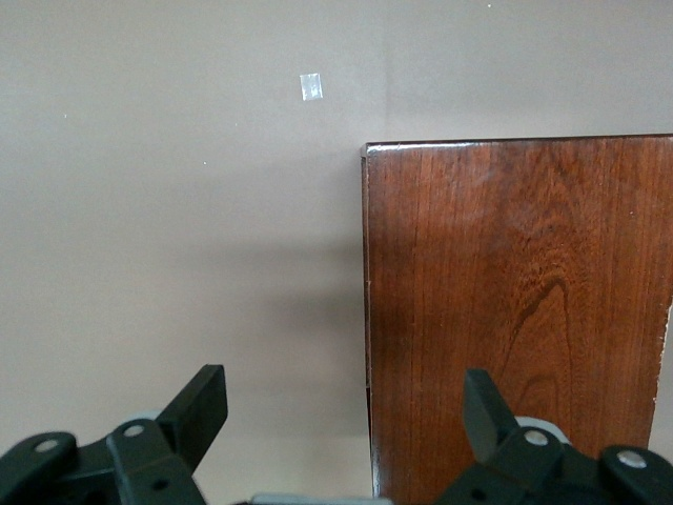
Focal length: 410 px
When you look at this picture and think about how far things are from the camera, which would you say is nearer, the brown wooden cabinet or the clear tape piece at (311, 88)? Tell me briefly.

That would be the brown wooden cabinet.

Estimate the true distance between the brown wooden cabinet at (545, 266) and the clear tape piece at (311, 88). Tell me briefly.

Best guess: 337 mm.

